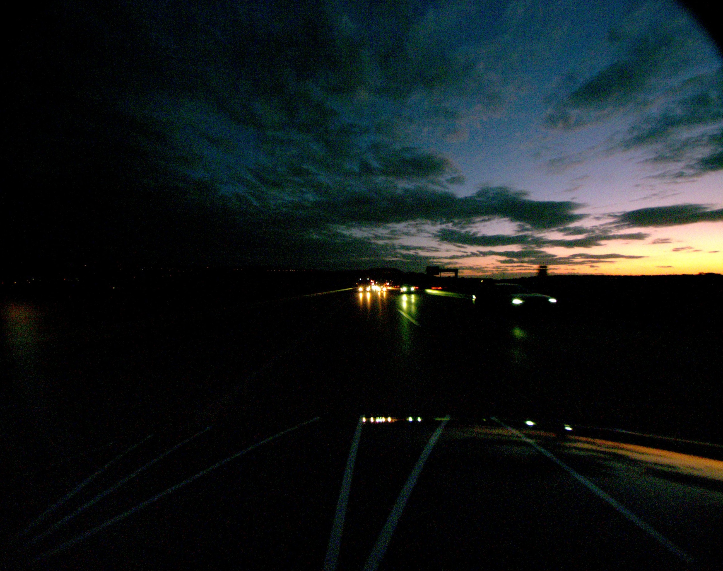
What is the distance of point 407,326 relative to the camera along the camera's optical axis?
9.99 m

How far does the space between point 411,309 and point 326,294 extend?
25.8m

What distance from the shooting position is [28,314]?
20638 mm

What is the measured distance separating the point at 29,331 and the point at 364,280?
54.0 meters

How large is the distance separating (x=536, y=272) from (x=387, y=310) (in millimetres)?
40138

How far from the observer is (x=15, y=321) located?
63.4 feet

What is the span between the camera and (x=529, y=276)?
44799mm

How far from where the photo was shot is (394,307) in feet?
61.2

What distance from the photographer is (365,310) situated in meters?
16.9

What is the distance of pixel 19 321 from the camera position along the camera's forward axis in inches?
760

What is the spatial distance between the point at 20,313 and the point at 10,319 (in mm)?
2216

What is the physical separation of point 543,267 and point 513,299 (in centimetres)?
3887

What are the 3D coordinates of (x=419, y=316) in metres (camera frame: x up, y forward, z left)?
(-1.41, 12.98, -2.91)

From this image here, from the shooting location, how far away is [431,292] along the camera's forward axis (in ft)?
127

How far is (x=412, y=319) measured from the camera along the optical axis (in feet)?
38.6

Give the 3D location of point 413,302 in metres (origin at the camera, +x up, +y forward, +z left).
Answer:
(-1.24, 23.16, -4.62)

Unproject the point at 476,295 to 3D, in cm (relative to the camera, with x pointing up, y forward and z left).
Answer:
(-43, 1480, -659)
